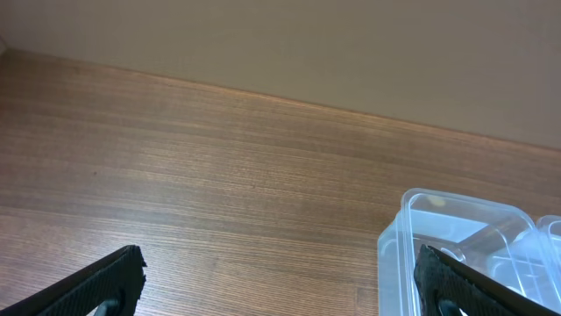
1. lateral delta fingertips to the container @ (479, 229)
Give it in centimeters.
22.7 to the right
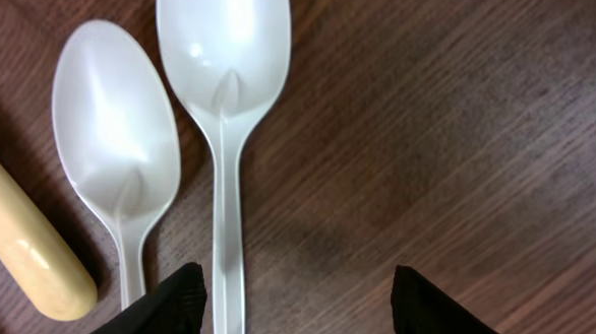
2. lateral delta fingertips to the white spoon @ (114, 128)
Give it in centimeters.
5.4 to the left
